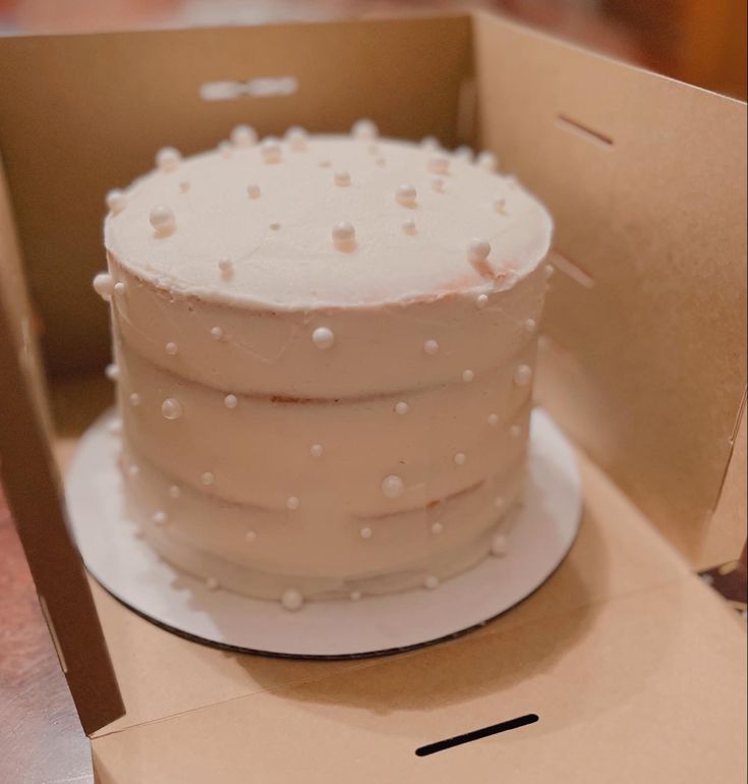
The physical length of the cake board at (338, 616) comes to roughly 181 millimetres.
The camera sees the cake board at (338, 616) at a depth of 471 millimetres.
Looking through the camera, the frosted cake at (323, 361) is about 425 millimetres away.
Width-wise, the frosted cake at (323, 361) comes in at 164 millimetres.
